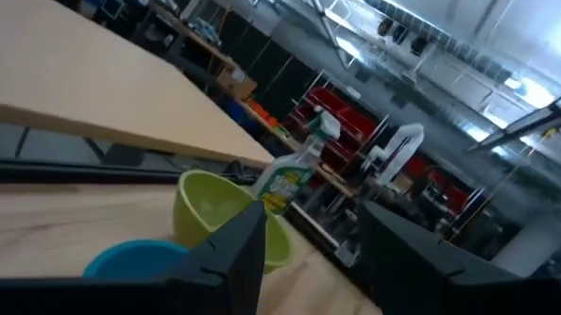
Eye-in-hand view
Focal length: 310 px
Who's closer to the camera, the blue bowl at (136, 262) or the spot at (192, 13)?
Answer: The blue bowl at (136, 262)
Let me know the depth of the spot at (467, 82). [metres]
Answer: 3.920 metres
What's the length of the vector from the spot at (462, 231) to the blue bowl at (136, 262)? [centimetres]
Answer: 481.3 centimetres
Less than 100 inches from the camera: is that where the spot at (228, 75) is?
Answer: No
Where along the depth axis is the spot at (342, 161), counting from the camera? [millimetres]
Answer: 3926 millimetres
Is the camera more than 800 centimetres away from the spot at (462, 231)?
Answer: No
